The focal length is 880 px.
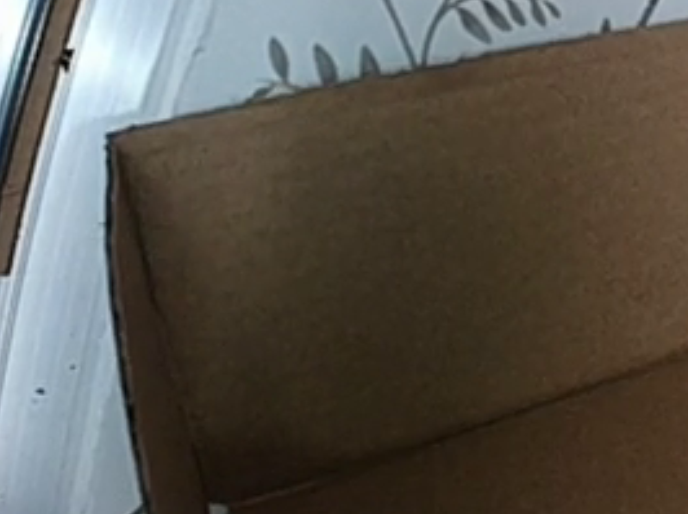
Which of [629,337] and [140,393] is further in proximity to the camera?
[629,337]

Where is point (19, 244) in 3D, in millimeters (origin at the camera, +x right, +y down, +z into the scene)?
(-53, -2, 137)

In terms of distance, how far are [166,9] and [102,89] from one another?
1.6cm

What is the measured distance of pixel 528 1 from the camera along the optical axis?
13.4 centimetres

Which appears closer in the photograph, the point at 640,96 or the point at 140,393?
the point at 140,393

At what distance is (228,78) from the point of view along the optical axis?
0.125 metres

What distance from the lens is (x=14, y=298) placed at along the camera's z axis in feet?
0.455

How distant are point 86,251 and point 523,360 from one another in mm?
71

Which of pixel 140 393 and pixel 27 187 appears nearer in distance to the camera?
pixel 140 393

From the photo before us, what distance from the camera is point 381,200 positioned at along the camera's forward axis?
125 mm

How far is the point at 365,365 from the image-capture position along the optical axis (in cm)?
12.8

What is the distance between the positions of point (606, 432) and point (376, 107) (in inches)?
2.29

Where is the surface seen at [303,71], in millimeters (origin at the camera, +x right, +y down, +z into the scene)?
(-6, -27, 128)

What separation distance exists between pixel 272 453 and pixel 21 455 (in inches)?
1.89

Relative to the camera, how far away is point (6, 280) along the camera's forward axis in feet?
0.453

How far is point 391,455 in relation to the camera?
0.131 metres

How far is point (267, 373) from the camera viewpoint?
12.5 cm

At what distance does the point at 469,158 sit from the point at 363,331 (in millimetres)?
30

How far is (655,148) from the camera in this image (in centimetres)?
13.6

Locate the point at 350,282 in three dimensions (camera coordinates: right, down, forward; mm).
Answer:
(1, 4, 126)

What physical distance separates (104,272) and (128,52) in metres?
0.035
